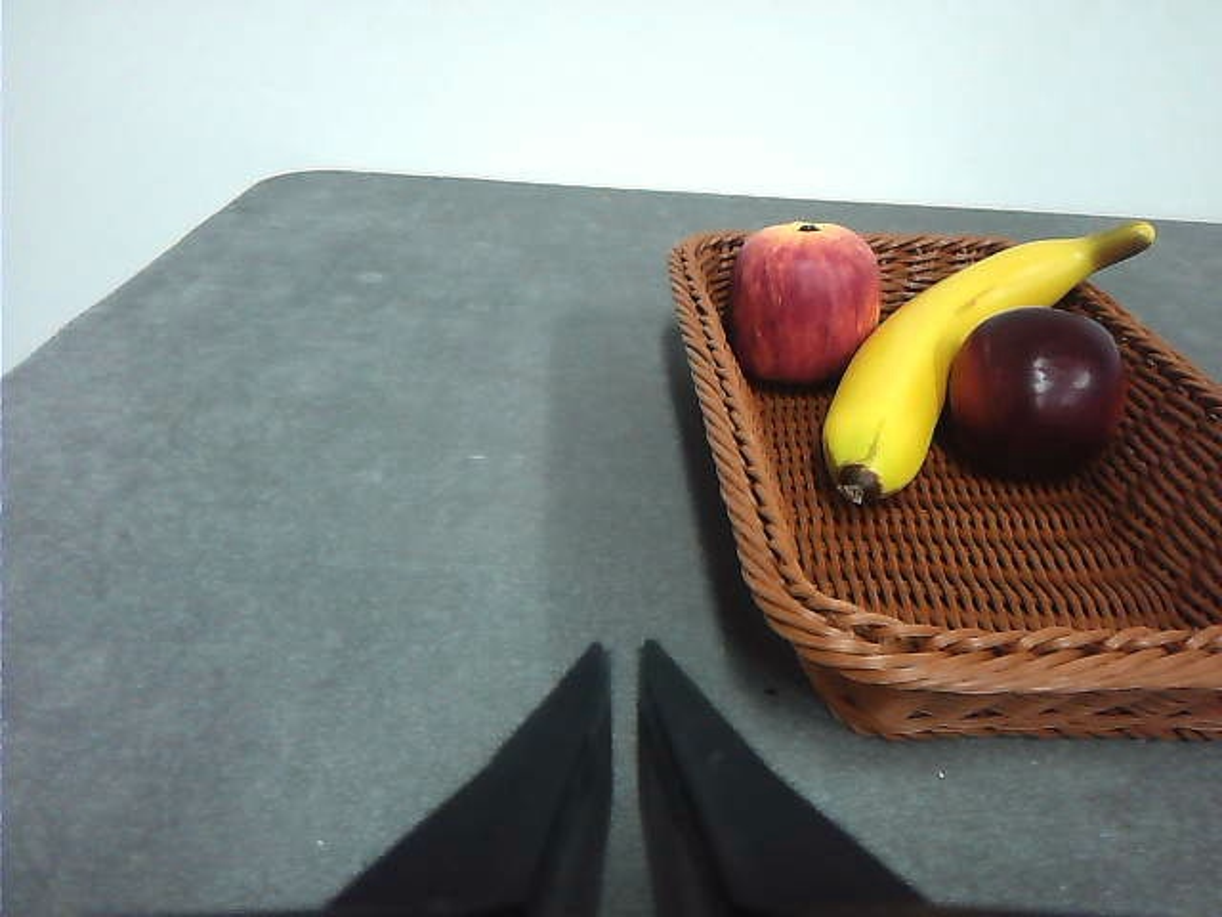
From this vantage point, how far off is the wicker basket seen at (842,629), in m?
0.209
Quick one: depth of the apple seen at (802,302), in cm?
37.2
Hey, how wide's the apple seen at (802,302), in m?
0.066
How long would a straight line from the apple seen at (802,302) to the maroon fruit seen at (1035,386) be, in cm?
9.9
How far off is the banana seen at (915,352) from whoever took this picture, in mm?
356
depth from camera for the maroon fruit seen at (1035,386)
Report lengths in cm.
32.5
